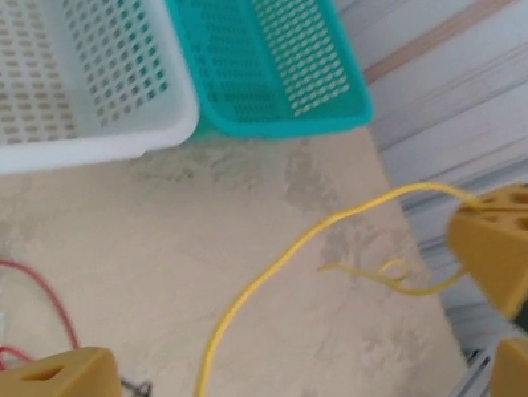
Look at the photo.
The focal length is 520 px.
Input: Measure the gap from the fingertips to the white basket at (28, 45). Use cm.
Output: 42.7
